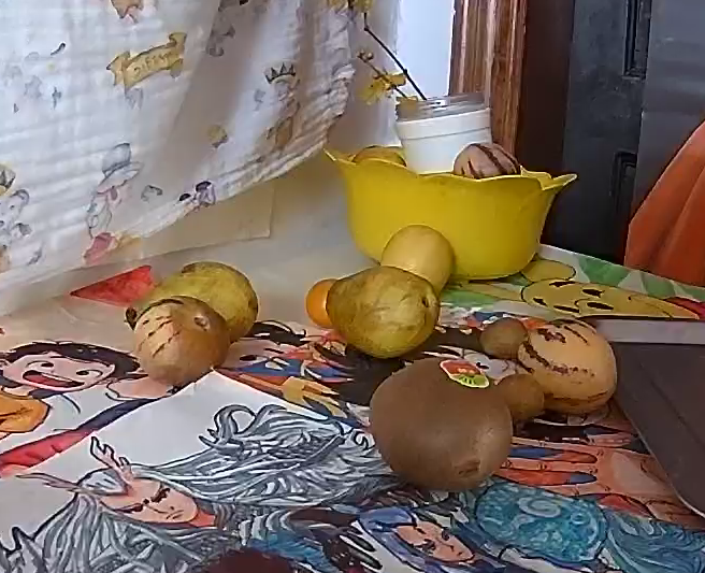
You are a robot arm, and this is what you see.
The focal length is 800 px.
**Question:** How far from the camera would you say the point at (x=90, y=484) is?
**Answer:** 28.9cm

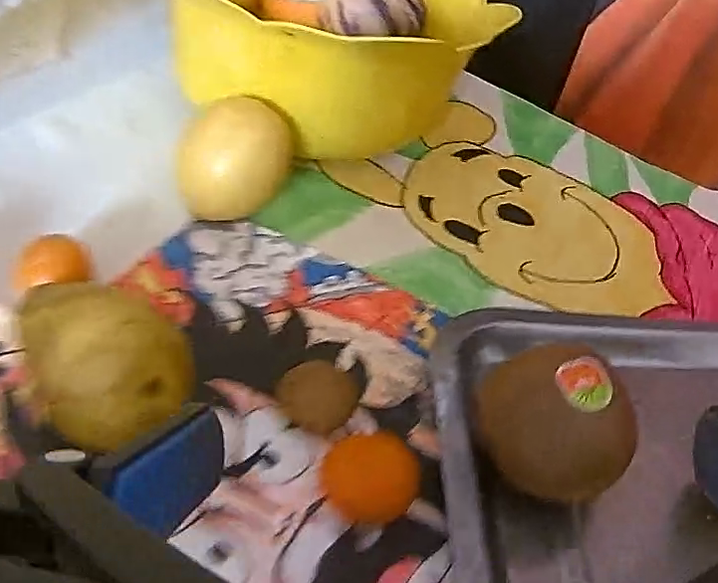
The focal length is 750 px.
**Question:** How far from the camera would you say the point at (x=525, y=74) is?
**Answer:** 74.4cm

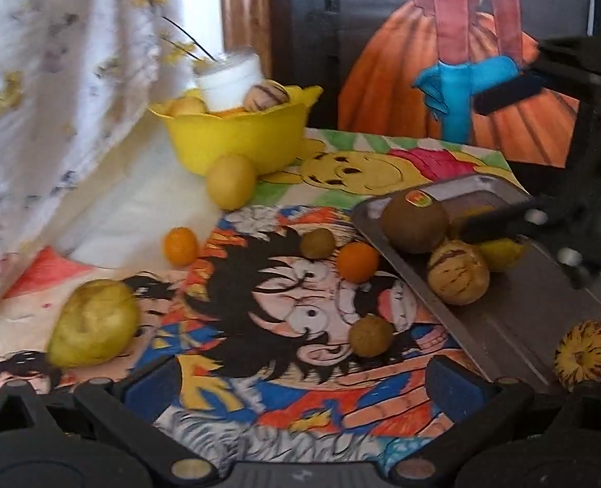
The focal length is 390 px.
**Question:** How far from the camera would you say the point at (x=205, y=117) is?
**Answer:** 38.8cm

